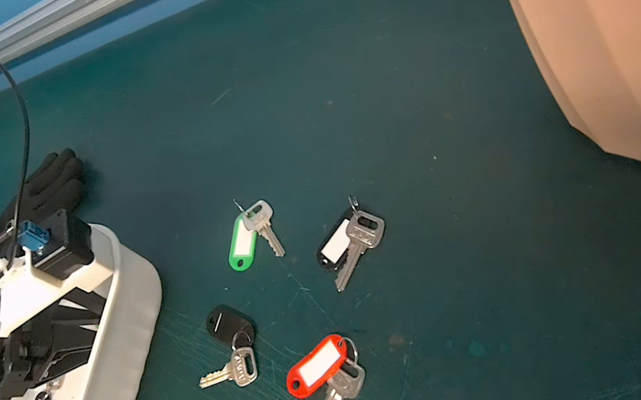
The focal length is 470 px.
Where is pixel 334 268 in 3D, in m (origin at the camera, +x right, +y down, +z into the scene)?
(0.008, 0.046, 0.333)

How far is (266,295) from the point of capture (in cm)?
34.8

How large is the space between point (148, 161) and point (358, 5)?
244 mm

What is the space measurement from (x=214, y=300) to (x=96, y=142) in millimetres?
291

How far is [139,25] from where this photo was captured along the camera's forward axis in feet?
1.956

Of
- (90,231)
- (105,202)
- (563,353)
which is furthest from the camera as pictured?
(105,202)

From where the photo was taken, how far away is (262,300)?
349 millimetres

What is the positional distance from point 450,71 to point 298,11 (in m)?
0.172

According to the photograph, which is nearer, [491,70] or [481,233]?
[481,233]

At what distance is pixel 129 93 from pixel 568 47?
1.540 feet

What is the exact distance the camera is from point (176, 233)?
41.8 cm

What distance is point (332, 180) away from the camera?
1.204 ft

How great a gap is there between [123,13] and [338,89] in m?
0.339

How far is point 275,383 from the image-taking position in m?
0.315

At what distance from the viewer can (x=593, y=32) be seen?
0.203m

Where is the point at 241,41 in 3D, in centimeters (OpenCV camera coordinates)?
(-8.4, -14.7, 48.8)

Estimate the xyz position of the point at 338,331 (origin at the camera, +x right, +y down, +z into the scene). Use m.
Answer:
(0.010, 0.083, 0.312)

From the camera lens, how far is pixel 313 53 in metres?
0.434

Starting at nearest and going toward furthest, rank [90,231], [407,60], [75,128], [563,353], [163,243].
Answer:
1. [563,353]
2. [90,231]
3. [407,60]
4. [163,243]
5. [75,128]

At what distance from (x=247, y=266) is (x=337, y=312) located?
87mm

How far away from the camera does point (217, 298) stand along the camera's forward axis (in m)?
0.367

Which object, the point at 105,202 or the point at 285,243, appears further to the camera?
the point at 105,202

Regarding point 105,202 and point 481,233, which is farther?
point 105,202
